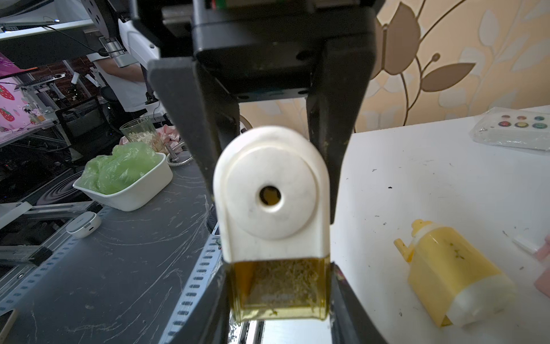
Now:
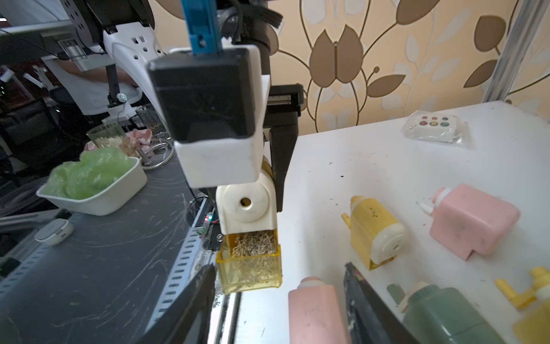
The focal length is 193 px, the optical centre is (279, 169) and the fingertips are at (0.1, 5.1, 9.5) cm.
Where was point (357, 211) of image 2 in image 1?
[427, 244]
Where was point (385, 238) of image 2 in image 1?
[481, 295]
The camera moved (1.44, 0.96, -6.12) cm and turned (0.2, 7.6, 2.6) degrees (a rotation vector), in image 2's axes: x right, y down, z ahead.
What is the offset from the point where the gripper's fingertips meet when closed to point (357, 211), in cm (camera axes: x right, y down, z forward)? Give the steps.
Match in image 1: (427, 244)
Lens distortion: small
Corrected for the turn = (427, 244) rotated by (-0.2, -7.6, -2.6) degrees = (393, 233)
Parallax in x = 393 - 357 = 36 px
Pixels from centre = 393 - 279 = 114 px
Depth = (focal length × move right - pixels from centre × move ahead) / parallax = (193 × 1.44 - 114 × (-6.12)) / 36 = (277.92 - (-697.68)) / 36 = 975.6 / 36 = 27.1 cm
Right of the camera ≈ 11.0 cm
Down from the camera ≈ 5.6 cm
From the fingertips = (right, down, depth) - fingertips = (11.0, 5.6, 27.1) - (0.1, 5.1, 9.5) = (10.9, 0.5, 17.6) cm
Between the fingers? no
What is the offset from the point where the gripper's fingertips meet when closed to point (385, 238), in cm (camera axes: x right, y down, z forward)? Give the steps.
Match in image 1: (481, 295)
Lens distortion: small
Corrected for the turn = (481, 295) rotated by (-0.2, -7.6, -2.6) degrees = (439, 274)
Parallax in x = 439 - 385 = 54 px
Pixels from centre = 439 - 279 = 160 px
Depth = (focal length × move right - pixels from centre × move ahead) / parallax = (193 × 1.44 - 160 × (-6.12)) / 54 = (277.92 - (-979.2)) / 54 = 1257.12 / 54 = 23.3 cm
Right of the camera ≈ 12.8 cm
Down from the camera ≈ 7.8 cm
From the fingertips = (right, down, depth) - fingertips = (12.8, 7.8, 23.3) - (0.1, 5.1, 9.5) = (12.7, 2.7, 13.8) cm
Between the fingers? no
